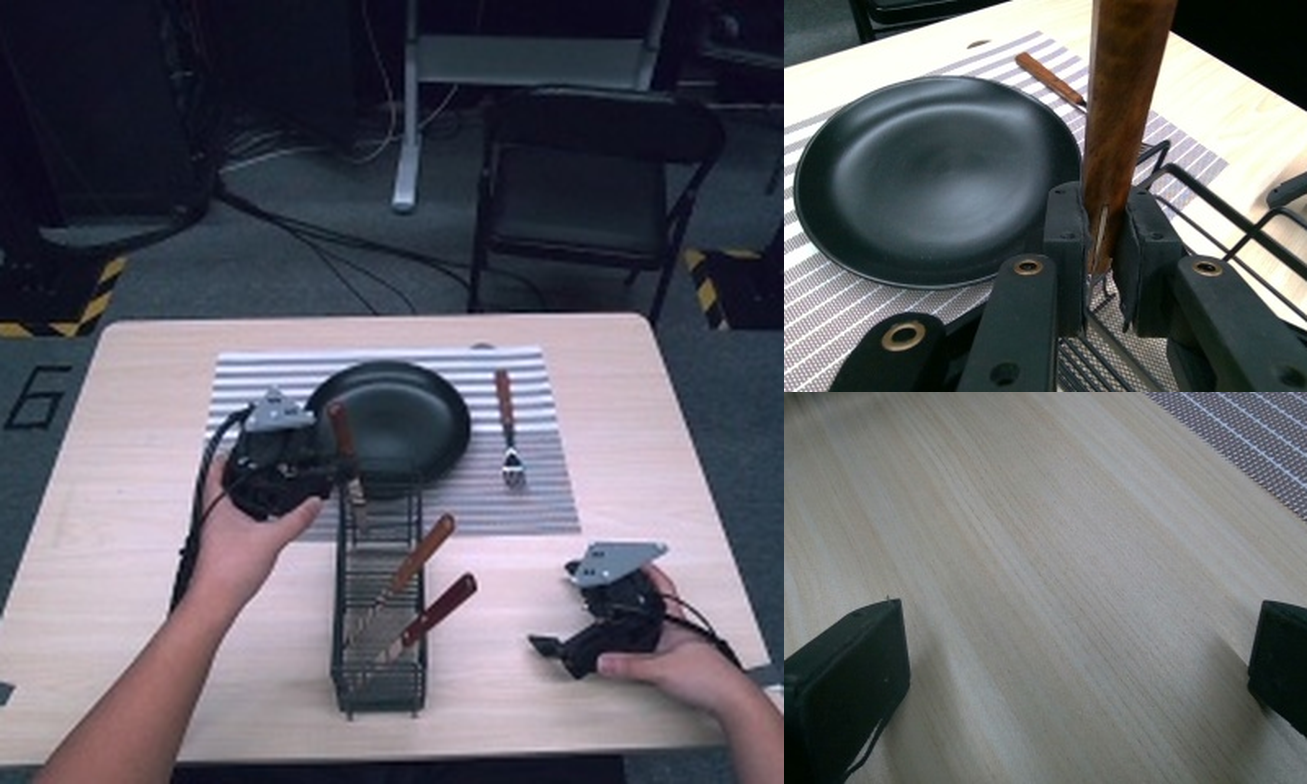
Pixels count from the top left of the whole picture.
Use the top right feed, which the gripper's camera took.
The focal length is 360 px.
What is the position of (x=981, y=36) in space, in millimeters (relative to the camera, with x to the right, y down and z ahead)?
(-78, -194, 436)

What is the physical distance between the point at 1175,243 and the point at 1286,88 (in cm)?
61.8

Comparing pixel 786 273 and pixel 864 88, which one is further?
pixel 864 88

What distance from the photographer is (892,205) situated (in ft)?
0.906

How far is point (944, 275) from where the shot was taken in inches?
9.19

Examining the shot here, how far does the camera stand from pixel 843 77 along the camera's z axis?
37.0 cm

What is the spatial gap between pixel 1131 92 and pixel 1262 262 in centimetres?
27.9

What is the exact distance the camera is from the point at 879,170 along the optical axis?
0.291m

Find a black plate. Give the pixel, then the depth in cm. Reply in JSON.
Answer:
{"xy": [935, 162], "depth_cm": 30.3}

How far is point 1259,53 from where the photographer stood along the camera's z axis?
54.5 centimetres

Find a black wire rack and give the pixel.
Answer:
[1229, 219]

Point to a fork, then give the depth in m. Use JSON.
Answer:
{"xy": [1049, 79], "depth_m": 0.379}

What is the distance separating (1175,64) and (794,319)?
45.2 centimetres

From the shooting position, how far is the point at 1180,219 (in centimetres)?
29.8

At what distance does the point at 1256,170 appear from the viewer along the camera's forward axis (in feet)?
1.108

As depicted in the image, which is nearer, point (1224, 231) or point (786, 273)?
point (786, 273)

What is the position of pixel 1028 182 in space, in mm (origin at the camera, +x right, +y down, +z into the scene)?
(-14, -12, 296)

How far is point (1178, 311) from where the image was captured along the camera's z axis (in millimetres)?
73

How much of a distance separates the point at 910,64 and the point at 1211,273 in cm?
40.1

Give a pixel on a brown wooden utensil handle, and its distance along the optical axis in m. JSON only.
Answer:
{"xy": [1121, 96], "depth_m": 0.066}

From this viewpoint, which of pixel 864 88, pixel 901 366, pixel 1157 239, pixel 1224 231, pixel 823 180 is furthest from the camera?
pixel 864 88
